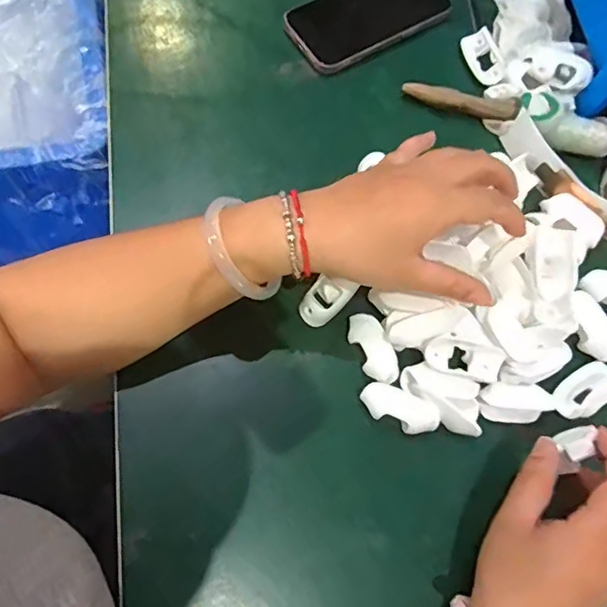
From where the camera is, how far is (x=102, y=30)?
0.449 meters

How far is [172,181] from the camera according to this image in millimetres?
418

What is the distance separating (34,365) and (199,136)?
0.704ft

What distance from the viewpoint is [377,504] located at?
1.190ft

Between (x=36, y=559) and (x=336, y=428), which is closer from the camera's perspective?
(x=36, y=559)

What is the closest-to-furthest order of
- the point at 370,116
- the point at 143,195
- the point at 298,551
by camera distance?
the point at 298,551 < the point at 143,195 < the point at 370,116

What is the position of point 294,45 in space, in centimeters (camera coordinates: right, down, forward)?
(-0.8, -22.3, 46.1)

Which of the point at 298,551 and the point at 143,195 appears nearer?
the point at 298,551

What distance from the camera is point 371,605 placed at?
34.5 centimetres

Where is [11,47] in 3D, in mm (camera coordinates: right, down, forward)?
(-257, -225, 459)

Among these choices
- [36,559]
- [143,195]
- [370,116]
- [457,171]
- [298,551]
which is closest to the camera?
[36,559]

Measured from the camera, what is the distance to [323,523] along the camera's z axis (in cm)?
35.9

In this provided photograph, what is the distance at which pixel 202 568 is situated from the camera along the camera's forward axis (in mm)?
345

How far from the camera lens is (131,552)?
13.38 inches

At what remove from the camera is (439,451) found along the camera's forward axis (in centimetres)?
37.5

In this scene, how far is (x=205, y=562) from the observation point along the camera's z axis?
34.6cm

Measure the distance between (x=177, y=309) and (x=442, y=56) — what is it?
1.111ft

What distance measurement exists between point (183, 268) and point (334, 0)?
316 millimetres

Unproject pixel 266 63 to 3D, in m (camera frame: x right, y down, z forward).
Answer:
(-0.032, -0.205, 0.453)

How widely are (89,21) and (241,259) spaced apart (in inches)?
11.53

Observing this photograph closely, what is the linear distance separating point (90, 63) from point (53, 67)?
0.036 m

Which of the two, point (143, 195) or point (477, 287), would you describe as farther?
point (143, 195)

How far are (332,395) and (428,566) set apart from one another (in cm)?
12.3
